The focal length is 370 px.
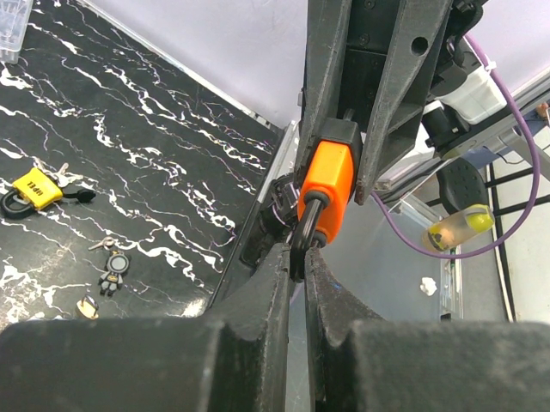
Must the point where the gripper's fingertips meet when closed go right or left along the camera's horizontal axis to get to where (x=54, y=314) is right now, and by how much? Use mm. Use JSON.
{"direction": "left", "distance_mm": 278}

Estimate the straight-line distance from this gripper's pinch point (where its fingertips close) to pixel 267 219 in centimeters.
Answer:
51.3

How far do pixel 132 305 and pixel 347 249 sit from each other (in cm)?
43.4

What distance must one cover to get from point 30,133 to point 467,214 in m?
0.856

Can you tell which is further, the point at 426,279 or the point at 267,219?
the point at 426,279

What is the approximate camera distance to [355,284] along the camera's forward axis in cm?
74.2

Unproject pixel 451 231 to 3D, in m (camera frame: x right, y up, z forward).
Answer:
(0.430, -0.062, 0.870)

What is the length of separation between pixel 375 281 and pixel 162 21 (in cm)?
68.8

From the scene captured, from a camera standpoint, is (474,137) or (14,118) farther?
(14,118)

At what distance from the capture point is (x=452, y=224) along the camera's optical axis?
87.1 centimetres

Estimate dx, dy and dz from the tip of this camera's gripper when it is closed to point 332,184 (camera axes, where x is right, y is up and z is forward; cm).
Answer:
(1.4, 2.8, 0.1)

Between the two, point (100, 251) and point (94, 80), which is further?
point (94, 80)

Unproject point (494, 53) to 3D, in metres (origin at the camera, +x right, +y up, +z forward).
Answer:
(0.393, 0.273, 0.633)

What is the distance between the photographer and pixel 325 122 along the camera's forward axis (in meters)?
0.175

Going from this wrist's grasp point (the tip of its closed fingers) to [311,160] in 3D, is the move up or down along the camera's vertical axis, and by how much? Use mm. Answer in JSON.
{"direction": "up", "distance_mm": 41}

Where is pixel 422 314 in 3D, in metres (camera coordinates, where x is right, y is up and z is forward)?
(0.327, -0.241, 0.795)

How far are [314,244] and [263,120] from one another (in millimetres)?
711

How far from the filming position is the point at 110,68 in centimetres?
69.0

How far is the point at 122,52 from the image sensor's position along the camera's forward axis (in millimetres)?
721

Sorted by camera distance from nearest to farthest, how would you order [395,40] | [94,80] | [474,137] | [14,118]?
[395,40], [474,137], [14,118], [94,80]

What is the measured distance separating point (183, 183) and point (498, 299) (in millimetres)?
2462

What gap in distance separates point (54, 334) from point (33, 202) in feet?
1.811

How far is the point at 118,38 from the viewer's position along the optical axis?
2.399 feet

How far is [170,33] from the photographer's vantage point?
0.779 metres

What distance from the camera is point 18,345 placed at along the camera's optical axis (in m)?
0.033

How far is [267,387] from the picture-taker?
5.6 cm

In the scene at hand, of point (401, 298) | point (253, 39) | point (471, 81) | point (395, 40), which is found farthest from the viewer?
point (401, 298)
